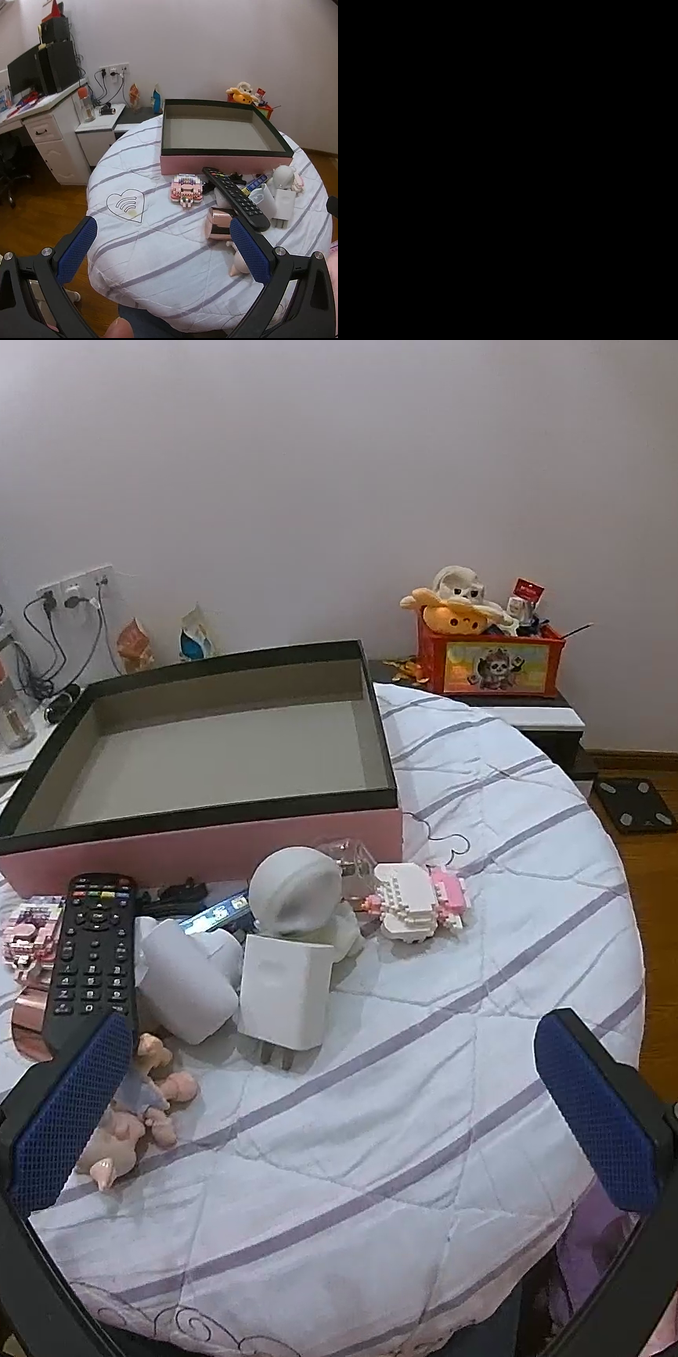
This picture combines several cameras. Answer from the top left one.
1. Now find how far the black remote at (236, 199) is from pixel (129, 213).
The segment joining pixel (129, 213) and the black remote at (236, 199) has a length of 0.160 m.
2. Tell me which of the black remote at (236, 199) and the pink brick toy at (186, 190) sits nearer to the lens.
Between the black remote at (236, 199) and the pink brick toy at (186, 190), the one that comes first in depth is the black remote.
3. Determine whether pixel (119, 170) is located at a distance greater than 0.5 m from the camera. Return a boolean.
false
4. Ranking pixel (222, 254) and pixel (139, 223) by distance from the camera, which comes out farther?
Of the two, pixel (222, 254) and pixel (139, 223), the farther is pixel (139, 223).
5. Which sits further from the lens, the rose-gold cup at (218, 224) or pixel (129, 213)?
Between pixel (129, 213) and the rose-gold cup at (218, 224), the one lying at greater depth is pixel (129, 213).
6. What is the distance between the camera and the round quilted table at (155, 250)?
The distance from the camera to the round quilted table at (155, 250) comes out to 0.199 m.
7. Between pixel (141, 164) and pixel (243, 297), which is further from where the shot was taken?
Of pixel (243, 297) and pixel (141, 164), the more remote from the camera is pixel (141, 164).
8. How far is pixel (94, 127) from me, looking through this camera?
Relative to the camera, pixel (94, 127) sits at a depth of 0.981 m.
